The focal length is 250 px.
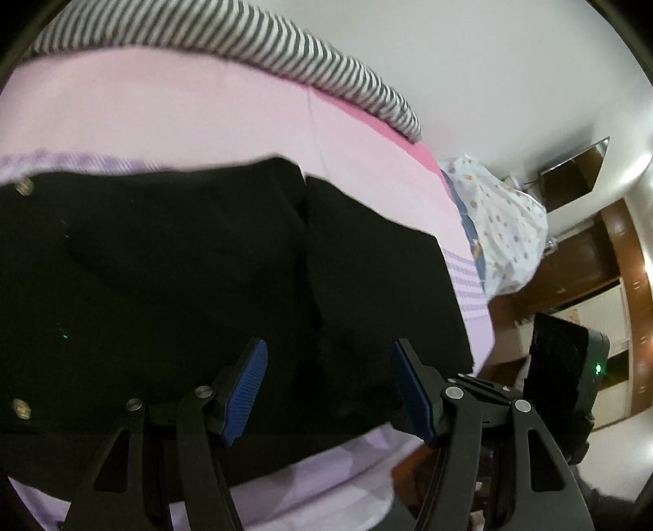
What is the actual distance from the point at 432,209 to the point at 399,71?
385 millimetres

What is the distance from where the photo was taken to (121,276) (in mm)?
98

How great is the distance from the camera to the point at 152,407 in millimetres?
63

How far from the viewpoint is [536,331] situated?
6.20 inches

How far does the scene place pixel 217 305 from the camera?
13.5cm

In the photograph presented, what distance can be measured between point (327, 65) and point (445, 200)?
44.7cm

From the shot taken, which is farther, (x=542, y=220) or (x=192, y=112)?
(x=542, y=220)

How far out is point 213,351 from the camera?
0.12m

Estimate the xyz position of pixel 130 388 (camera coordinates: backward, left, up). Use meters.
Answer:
(-0.085, 0.096, -0.054)

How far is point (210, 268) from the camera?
136 millimetres

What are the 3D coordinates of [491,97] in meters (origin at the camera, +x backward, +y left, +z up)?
(-0.545, -0.538, 0.593)

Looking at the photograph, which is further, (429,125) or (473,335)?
(429,125)

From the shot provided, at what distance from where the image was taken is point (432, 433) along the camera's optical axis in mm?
61

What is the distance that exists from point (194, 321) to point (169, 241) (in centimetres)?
4.7

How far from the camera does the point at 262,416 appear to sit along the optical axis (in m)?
0.13

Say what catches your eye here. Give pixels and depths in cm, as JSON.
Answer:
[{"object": "pale lilac-and-pink sheet", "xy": [172, 110], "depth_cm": 17.6}]

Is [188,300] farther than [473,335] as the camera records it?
No

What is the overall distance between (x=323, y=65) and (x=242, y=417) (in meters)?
0.47
